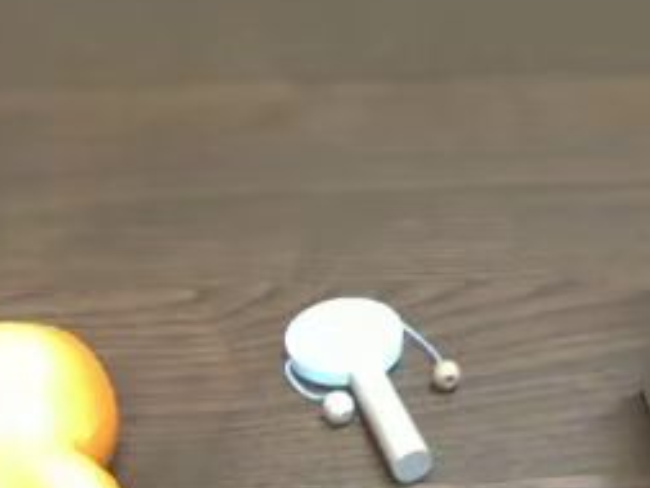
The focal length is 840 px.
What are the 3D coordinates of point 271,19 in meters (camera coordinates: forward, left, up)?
(0.588, 0.038, 0.160)

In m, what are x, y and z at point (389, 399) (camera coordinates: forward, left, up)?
(0.320, -0.025, -0.058)

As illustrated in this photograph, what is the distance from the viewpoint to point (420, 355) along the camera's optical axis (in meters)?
0.36

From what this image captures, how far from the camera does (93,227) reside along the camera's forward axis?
0.46 m

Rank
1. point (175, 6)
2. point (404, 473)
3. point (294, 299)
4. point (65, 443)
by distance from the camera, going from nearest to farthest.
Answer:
point (65, 443) < point (404, 473) < point (294, 299) < point (175, 6)

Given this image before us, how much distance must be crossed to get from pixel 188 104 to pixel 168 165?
0.09m

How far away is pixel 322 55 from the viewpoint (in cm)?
60.2

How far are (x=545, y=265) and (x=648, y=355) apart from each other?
89mm

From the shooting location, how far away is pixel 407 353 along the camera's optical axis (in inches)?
14.27

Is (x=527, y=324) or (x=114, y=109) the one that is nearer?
(x=527, y=324)

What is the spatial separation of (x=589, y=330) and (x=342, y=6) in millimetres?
315

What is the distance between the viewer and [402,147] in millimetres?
518

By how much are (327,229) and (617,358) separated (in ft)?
0.54

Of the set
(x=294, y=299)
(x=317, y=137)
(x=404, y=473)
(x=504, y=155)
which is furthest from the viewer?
(x=317, y=137)

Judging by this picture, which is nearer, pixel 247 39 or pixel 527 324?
pixel 527 324

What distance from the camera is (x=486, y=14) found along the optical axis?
578 mm

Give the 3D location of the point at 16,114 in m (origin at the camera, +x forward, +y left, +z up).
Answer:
(0.588, 0.212, 0.091)

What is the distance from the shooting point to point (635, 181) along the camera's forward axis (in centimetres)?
46.6

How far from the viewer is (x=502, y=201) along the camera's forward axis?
459mm

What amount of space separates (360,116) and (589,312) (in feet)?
0.77

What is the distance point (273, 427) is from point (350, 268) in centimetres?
10.6

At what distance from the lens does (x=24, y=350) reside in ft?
0.93

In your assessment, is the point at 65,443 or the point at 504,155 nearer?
the point at 65,443
